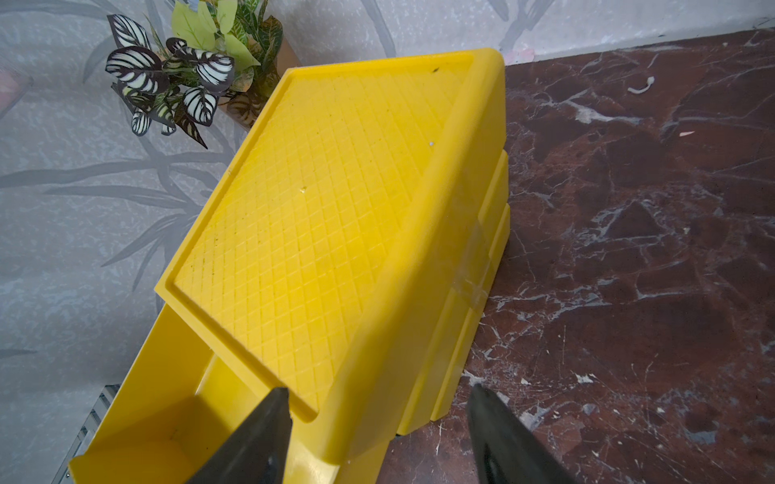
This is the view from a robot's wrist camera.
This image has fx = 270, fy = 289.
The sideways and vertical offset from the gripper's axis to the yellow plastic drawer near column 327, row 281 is 28 mm to the left and 9 mm up.
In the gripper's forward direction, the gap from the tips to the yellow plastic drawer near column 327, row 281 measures 56 mm.
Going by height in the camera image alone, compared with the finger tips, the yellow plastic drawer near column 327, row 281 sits higher.
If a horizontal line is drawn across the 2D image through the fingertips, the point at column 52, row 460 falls below it.
